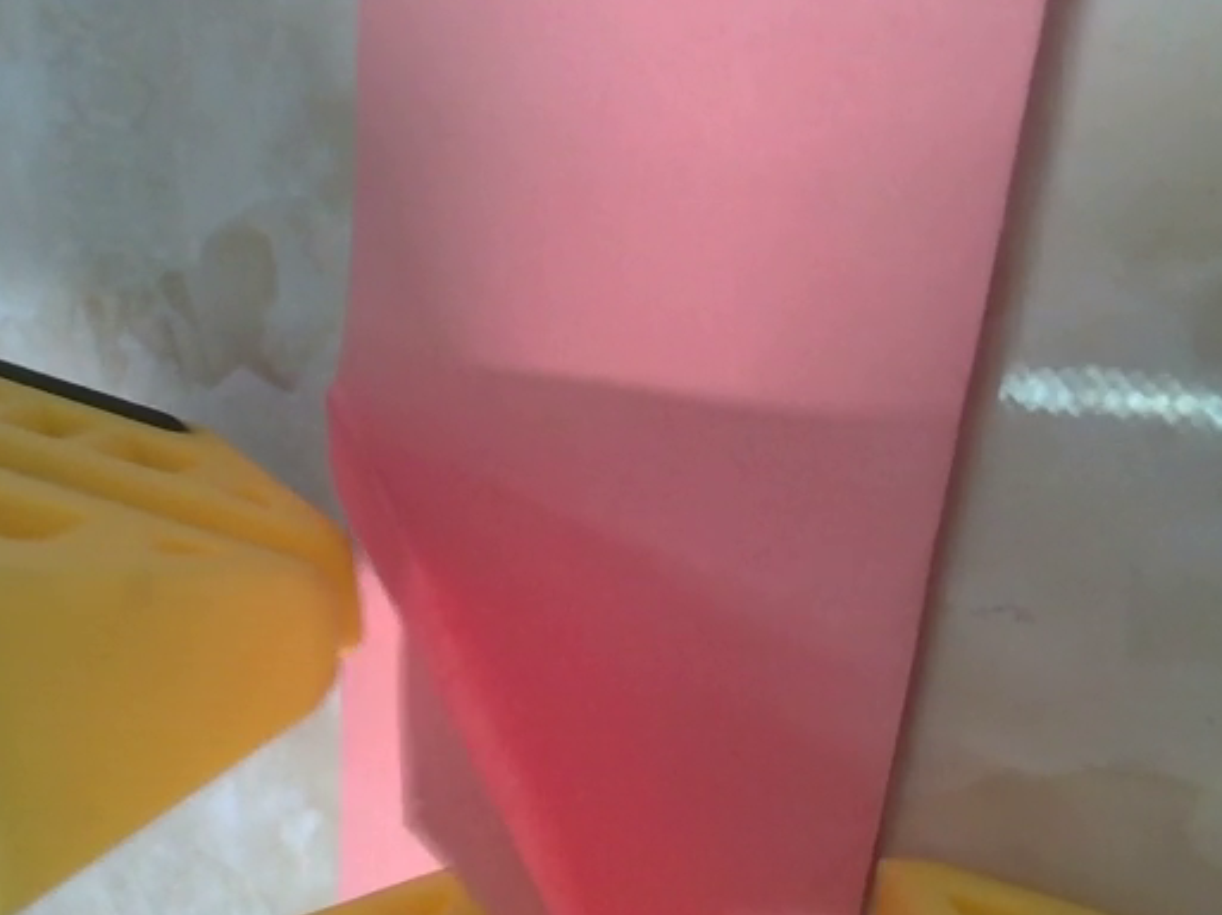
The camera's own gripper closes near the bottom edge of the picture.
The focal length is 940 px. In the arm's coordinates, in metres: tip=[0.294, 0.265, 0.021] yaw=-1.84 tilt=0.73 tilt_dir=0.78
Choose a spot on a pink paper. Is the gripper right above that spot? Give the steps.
Pink paper: pixel (682, 210)
Spot straight below the gripper: (759, 866)
Gap right in the image ≈ -0.008 m
Gap up in the image ≈ 0.069 m
Image right, in the arm's axes = (cos(yaw), sin(yaw)) = (cos(-1.84), sin(-1.84)) = (-0.266, -0.964)
Image up, in the arm's axes = (-sin(yaw), cos(yaw)) = (0.964, -0.266)
Move = gap right · image right + gap up · image up = -0.008 · (-0.266, -0.964) + 0.069 · (0.964, -0.266) = (0.069, -0.011) m
Target = tip + move = (0.294, 0.265) + (0.069, -0.011) = (0.363, 0.254) m
Length of the move = √(0.069² + (-0.011)²) = 0.070 m
Lined up (within 0.02 m)? 0.070 ≥ 0.02, so no
